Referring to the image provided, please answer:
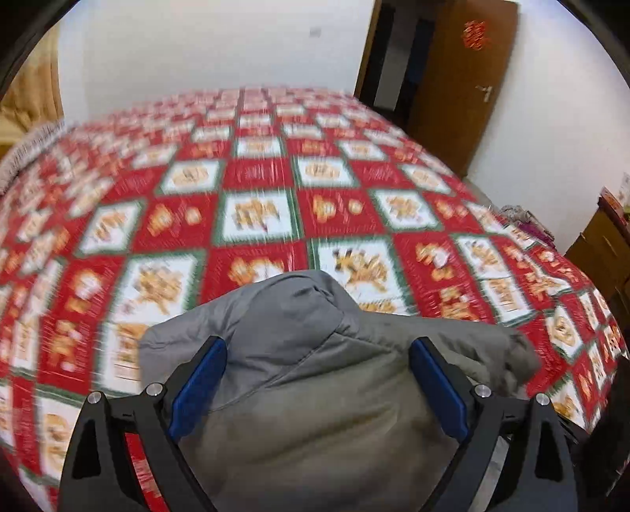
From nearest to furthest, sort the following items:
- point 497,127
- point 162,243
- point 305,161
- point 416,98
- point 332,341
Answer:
point 332,341 → point 162,243 → point 305,161 → point 497,127 → point 416,98

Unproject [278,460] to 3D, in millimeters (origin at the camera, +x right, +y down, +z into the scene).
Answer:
(-18, 88, 86)

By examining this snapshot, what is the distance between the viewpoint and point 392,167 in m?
0.360

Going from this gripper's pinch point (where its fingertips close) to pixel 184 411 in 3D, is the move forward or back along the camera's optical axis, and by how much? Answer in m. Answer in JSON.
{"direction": "back", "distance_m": 0.067}

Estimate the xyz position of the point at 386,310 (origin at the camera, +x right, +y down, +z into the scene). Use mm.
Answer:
(54, 30, 180)

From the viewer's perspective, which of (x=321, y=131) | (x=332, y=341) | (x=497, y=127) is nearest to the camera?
(x=332, y=341)

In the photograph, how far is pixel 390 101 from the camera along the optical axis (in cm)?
275.6

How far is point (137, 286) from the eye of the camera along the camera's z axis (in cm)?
16.2

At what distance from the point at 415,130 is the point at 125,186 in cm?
244.5

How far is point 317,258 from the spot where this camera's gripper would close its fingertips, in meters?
0.088

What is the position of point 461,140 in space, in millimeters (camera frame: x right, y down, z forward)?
(1148, -1044, 1455)

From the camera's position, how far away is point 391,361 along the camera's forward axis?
0.382ft

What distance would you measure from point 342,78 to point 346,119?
58.70 inches

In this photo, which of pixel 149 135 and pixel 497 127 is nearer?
pixel 149 135

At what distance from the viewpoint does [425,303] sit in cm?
19.1

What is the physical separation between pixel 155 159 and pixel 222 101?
423mm

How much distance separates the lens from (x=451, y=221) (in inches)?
11.27

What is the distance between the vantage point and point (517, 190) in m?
1.128

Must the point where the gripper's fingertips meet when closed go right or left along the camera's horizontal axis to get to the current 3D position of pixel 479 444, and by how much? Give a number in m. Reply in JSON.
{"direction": "right", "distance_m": 0.044}

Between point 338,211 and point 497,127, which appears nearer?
point 338,211

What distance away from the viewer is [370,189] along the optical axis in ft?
0.978

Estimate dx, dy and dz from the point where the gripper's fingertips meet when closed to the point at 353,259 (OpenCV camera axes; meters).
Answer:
(0.032, -0.045, 0.081)

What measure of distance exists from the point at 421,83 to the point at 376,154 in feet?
7.192

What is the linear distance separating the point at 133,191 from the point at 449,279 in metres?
0.405

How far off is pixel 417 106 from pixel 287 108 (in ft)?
6.606

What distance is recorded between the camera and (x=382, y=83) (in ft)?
8.230

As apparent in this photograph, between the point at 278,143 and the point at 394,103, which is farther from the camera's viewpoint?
the point at 394,103
